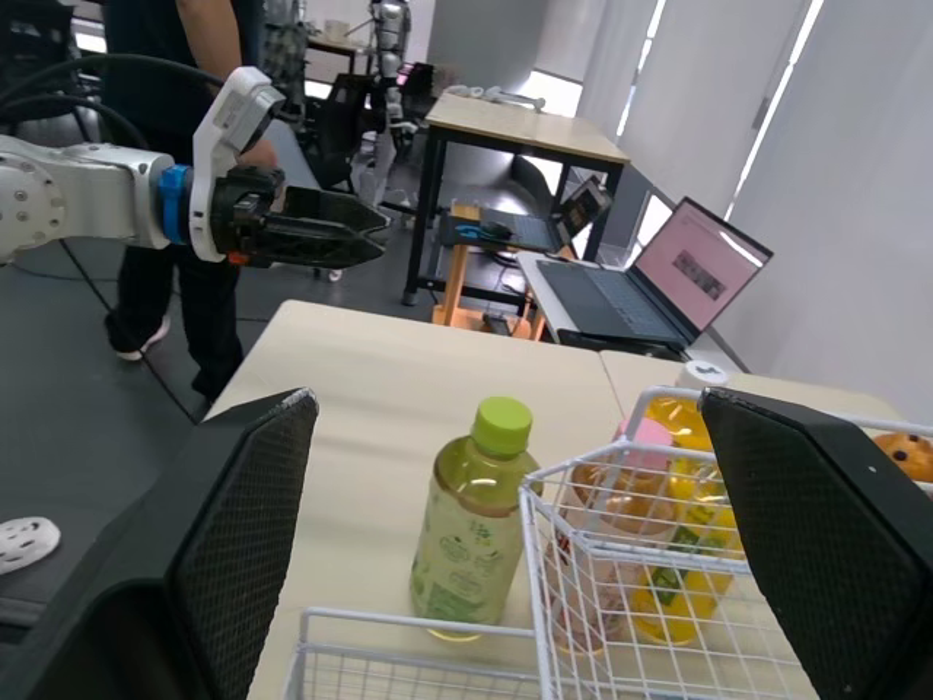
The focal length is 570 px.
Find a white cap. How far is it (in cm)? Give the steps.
Position in the image: (697, 375)
Edges: (681, 373), (727, 379)
Apparent size = sqrt((727 - 681)^2 + (379 - 373)^2) = 46 px
Actual size: about 2.8 cm
Depth = focal length * actual size / apparent size = 570 * 2.8 / 46 = 34.7 cm
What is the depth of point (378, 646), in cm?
33.8
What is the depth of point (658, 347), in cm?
105.6
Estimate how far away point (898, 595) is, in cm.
6.0
